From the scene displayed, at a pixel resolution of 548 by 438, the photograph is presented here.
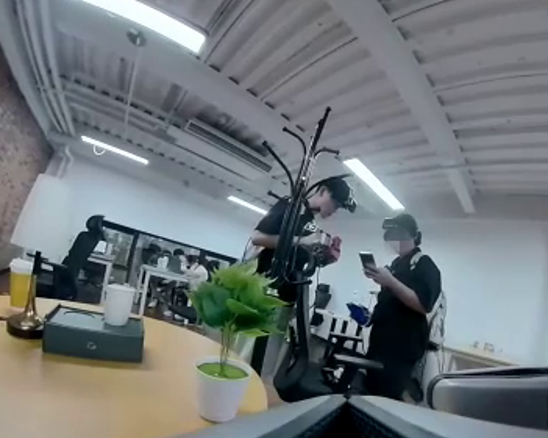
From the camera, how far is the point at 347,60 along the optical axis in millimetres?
1921

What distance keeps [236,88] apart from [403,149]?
6.675ft

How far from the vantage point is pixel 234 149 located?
3.526 m

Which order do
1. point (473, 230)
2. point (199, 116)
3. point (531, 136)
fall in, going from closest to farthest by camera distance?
point (531, 136) < point (473, 230) < point (199, 116)

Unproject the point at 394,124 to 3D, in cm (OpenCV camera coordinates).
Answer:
(123.9, -110.0, 239.8)

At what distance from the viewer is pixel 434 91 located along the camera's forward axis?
5.838ft

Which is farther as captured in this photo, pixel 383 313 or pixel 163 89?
pixel 163 89

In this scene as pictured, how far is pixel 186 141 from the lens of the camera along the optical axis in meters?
3.525

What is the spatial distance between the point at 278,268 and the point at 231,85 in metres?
2.409

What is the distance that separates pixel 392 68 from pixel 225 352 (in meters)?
1.983

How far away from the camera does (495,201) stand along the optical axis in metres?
2.485

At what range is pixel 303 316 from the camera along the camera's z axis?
1.091 m

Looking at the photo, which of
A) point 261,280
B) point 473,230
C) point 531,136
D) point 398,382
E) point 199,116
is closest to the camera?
point 261,280

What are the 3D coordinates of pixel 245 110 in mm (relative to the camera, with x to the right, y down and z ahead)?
(-335, -1191, 2696)

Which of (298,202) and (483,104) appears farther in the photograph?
(483,104)

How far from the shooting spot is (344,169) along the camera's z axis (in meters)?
3.437

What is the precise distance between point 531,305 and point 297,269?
305.5cm

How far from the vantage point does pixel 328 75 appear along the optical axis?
85.23 inches

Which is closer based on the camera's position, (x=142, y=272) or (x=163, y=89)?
(x=163, y=89)

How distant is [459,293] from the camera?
243.2 cm

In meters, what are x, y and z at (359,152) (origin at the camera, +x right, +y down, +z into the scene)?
(1.119, -0.945, 3.145)

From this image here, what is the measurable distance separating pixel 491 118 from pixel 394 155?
1.320 m

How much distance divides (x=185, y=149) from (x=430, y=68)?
11.149 ft
